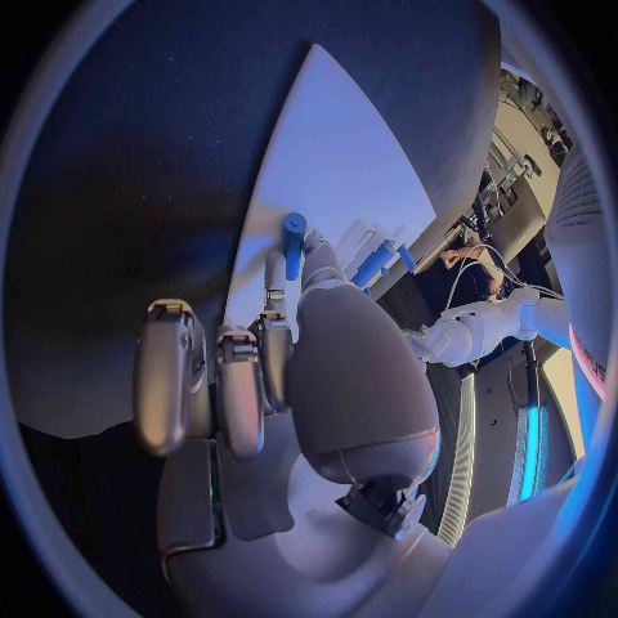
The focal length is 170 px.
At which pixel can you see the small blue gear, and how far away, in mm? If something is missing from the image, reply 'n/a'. n/a
From where the camera sits, does pixel x=417, y=213 lie nearer than the board at x=349, y=169? If something is missing from the image, reply 'n/a'. No
Depth estimate for pixel x=446, y=407, please. 1663mm
Between the peg at x=292, y=246 and pixel x=355, y=224, which is at greater depth? If something is missing from the image, reply 'n/a'. Pixel x=355, y=224
I'm wondering how far pixel x=192, y=291 is from pixel x=286, y=183. 86mm
